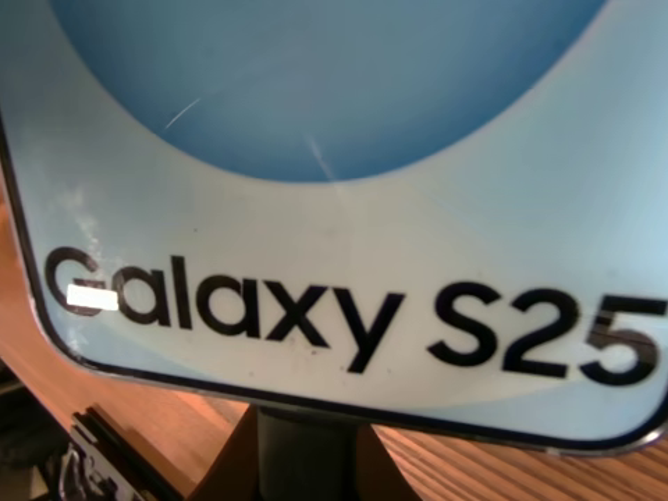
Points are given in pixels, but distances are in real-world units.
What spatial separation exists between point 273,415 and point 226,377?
1.3cm

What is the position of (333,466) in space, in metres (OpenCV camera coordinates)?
(0.000, 0.029, 0.061)

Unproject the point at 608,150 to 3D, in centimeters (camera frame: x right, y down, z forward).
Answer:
(2.1, -0.8, 3.5)

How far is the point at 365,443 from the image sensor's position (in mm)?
68

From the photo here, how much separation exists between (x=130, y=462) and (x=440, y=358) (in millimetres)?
419

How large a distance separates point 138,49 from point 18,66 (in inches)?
0.55

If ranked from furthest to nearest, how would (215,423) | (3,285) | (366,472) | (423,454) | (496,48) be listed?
(3,285) → (215,423) → (423,454) → (366,472) → (496,48)

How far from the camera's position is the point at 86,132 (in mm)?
44

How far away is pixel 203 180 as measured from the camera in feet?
0.14

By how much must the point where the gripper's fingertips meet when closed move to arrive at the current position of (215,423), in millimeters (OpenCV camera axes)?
(-81, 92, 230)

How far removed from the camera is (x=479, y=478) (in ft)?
0.72

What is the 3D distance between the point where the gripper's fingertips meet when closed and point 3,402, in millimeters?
2210

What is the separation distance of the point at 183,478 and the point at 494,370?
380mm

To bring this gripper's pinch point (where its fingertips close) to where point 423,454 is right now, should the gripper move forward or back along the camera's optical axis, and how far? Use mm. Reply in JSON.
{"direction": "forward", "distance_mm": 140}

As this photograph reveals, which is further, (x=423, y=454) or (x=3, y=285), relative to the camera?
(x=3, y=285)

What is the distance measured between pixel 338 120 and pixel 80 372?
0.49 meters

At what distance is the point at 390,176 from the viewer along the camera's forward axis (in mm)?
39

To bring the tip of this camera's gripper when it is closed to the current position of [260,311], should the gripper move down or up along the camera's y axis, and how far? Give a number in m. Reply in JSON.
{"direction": "up", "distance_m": 0.028}

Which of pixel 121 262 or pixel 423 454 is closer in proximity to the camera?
pixel 121 262

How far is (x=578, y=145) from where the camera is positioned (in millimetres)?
35

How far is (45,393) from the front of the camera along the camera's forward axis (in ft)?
1.59

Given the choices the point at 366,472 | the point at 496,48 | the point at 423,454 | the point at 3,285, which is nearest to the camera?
the point at 496,48

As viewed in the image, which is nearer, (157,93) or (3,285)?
(157,93)

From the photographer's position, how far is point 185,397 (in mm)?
341

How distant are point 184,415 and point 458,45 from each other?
364mm

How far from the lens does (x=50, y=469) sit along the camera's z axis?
187.7 centimetres

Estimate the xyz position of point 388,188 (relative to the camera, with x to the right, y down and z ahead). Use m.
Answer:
(0.005, -0.005, 0.040)
